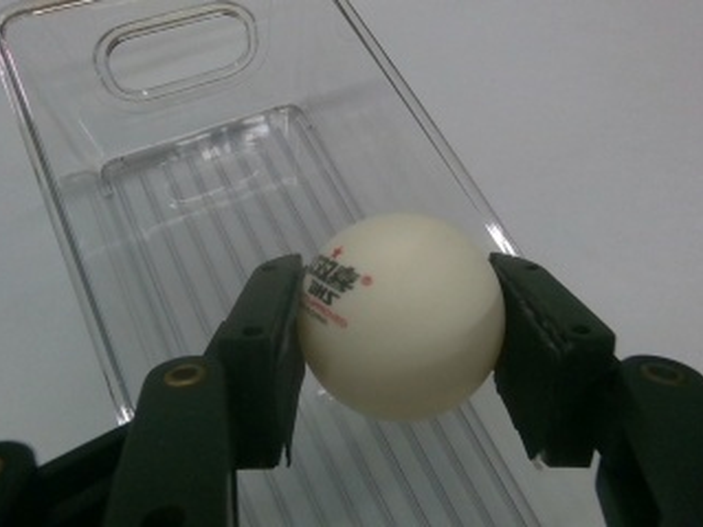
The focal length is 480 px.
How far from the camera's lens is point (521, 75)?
246mm

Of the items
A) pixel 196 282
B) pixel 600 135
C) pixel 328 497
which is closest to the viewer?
pixel 328 497

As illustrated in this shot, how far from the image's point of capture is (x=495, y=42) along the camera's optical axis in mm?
253

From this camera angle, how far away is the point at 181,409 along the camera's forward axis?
63 mm

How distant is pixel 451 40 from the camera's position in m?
0.249

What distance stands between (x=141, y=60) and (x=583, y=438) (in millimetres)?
228

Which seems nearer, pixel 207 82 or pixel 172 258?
pixel 172 258

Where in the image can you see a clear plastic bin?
(181, 187)

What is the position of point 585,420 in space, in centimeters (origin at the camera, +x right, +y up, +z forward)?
(3.7, -2.5, 7.5)

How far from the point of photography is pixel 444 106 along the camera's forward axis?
0.232 metres

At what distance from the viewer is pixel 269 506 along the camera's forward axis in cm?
15.8

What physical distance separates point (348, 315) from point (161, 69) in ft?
0.609

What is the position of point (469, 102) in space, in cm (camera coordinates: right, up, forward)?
(5.8, 8.0, 23.5)

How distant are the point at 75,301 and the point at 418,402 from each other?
145 millimetres

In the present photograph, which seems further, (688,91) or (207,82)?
(688,91)

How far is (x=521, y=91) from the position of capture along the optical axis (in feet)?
0.794

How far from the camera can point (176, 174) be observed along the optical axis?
0.198 metres

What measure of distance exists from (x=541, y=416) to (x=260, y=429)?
4.5 centimetres

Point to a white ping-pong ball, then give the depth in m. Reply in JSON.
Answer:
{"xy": [400, 317], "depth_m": 0.081}
